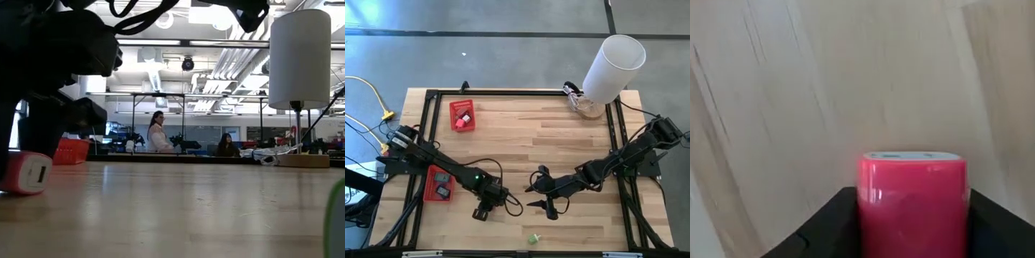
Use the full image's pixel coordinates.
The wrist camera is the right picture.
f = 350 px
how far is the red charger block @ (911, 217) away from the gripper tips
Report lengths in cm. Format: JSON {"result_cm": 3}
